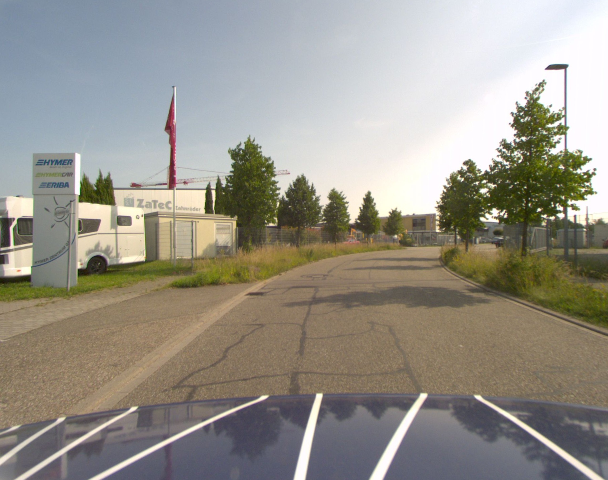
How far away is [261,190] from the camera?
486 inches

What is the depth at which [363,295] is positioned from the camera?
865cm

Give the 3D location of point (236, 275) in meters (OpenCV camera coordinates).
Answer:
(-2.43, 1.28, 11.44)

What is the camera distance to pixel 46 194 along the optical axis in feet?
30.9

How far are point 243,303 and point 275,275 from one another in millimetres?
4337

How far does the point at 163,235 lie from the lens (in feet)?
56.9

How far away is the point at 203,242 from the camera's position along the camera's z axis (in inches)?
747

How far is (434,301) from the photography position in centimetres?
778

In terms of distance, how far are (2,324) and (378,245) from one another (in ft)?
110

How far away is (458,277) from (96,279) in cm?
1362

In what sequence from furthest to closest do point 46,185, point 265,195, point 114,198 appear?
point 114,198 > point 265,195 > point 46,185

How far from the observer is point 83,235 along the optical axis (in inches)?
462

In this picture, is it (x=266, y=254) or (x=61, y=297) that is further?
(x=266, y=254)

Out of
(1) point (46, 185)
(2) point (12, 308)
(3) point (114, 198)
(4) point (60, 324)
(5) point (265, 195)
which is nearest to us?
(4) point (60, 324)

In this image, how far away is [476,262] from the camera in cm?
1215

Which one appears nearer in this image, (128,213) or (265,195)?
(265,195)

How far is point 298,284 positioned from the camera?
1097 centimetres

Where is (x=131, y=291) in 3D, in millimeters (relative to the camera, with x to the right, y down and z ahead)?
(-5076, 1517, 9478)

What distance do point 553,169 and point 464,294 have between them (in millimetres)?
4119

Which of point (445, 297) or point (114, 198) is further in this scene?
point (114, 198)

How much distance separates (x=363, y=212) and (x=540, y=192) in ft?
85.0

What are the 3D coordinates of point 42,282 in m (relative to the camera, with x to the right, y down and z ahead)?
(-7.51, 1.23, 9.37)

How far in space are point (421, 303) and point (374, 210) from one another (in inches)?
1058
